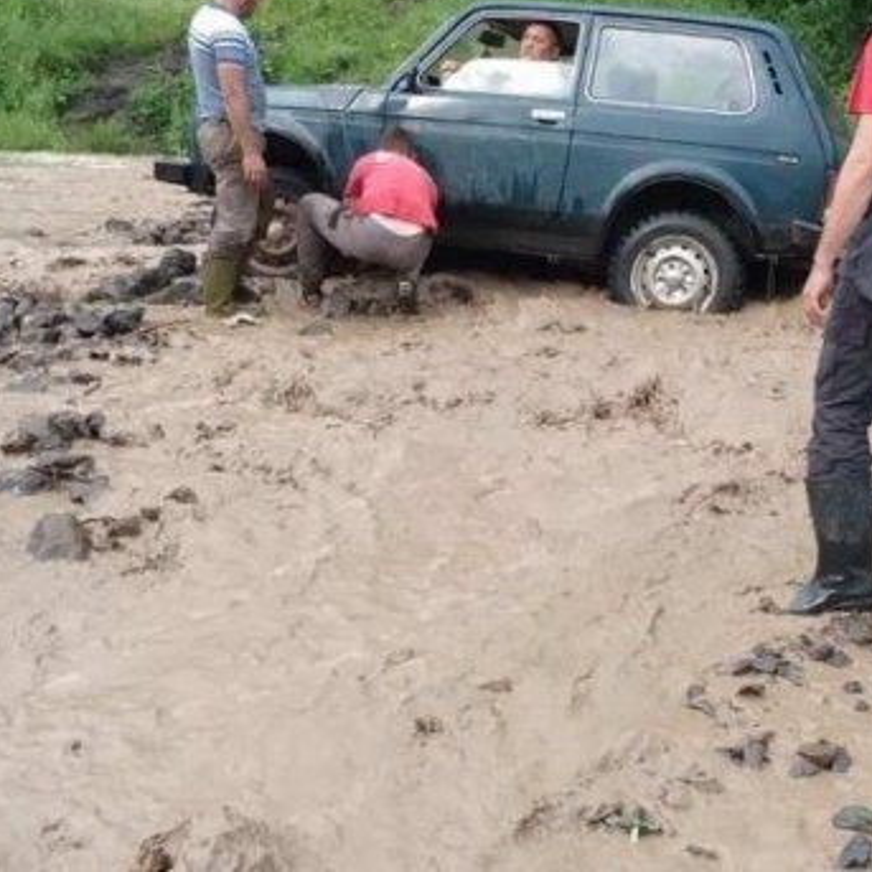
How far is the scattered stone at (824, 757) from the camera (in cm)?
433.6
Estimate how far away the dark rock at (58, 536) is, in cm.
574.6
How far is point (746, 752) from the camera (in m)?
4.387
